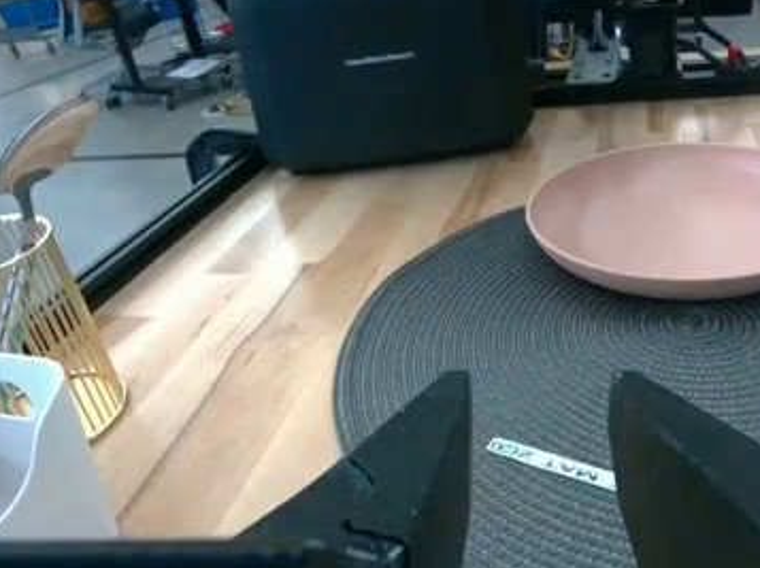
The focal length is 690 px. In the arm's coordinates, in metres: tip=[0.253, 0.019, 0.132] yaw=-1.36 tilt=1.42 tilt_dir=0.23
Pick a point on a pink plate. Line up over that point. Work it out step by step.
Pink plate: at (669, 220)
Where the gripper would land: below the image
Error right in the image ≈ 0.099 m
Error up in the image ≈ 0.330 m
Image right, in the arm's axes = (cos(yaw), sin(yaw)) = (cos(-1.36), sin(-1.36)) = (0.209, -0.978)
Image up, in the arm's axes = (-sin(yaw), cos(yaw)) = (0.978, 0.209)
Move = error right * image right + error up * image up = 0.099 * (0.209, -0.978) + 0.330 * (0.978, 0.209) = (0.343, -0.028) m
Goal = tip + move = (0.253, 0.019) + (0.343, -0.028) = (0.596, -0.009) m
Length of the move = sqrt(0.343^2 + (-0.028)^2) = 0.344 m
Lined up already (within 0.02 m)? 0.344 >= 0.02, so no
